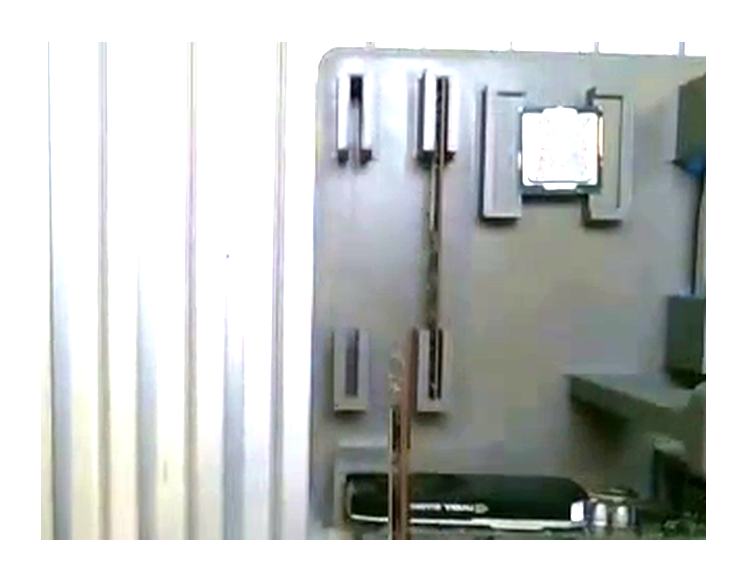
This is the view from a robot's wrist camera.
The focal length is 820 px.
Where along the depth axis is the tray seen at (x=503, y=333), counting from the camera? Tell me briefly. Roughly 0.373 meters.
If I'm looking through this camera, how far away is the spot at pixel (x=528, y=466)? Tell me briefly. Somewhere near 0.373 meters.
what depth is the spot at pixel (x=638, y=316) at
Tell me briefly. It's roughly 0.377 meters from the lens.
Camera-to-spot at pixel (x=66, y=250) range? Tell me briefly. Approximately 0.369 meters.
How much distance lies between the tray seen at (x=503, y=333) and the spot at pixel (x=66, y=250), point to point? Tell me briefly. Roughly 0.200 meters.
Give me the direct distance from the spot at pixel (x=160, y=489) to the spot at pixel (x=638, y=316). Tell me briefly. My estimate is 0.233 meters.
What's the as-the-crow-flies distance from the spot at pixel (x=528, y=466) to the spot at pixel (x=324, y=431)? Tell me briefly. 0.095 meters or so.
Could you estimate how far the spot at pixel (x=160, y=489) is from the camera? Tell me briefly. About 0.370 meters from the camera.
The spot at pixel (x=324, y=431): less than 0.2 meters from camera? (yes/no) No.
